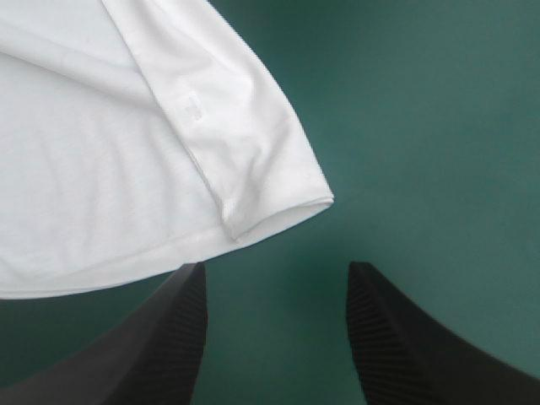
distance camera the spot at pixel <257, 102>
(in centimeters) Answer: 28.1 centimeters.
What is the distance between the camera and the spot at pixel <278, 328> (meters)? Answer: 0.253 meters.
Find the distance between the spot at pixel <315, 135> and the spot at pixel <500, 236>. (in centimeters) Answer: 12.6 centimeters.
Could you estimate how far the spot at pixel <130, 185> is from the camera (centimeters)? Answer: 28.1 centimeters.
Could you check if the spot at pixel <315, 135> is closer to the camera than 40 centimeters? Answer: Yes.
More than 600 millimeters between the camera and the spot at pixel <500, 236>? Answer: No.
